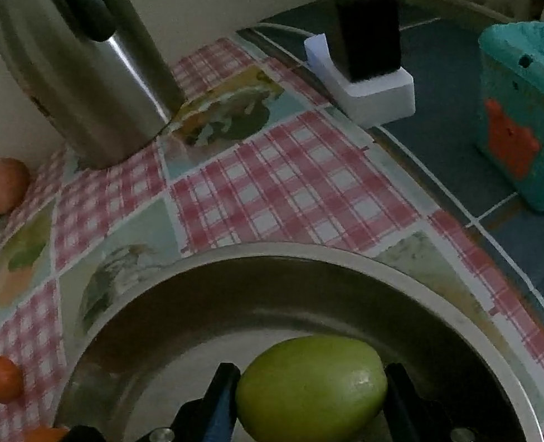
Judging by eye, the spot at pixel (291, 176) is 21.4 cm from the camera.
Measured point to point, the spot at pixel (115, 178) and the spot at pixel (374, 255) are 23.5 cm apart.
The spot at pixel (536, 426) sits 7.2 cm from the camera.
The Euclidean distance from the spot at pixel (102, 267) to the spot at pixel (527, 33) measures 29.9 cm.
The distance separating the spot at pixel (542, 154) and the spot at pixel (291, 176) is roughly 14.6 cm.
The camera is separated from the spot at pixel (102, 267) by 22.6 cm.
From the lens, the spot at pixel (115, 178) is about 28.6 cm away.
